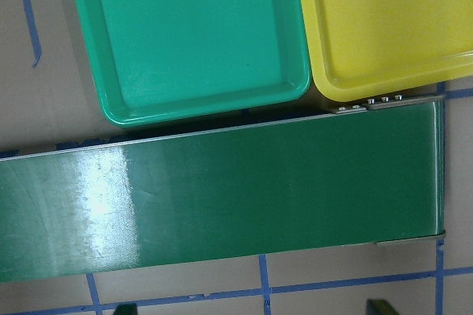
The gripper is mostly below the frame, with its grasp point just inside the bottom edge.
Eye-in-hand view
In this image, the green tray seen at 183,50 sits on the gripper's left.
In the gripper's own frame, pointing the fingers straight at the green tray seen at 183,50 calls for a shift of 0.059 m to the left and 0.175 m up.
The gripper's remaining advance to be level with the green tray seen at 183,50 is 0.309 m.
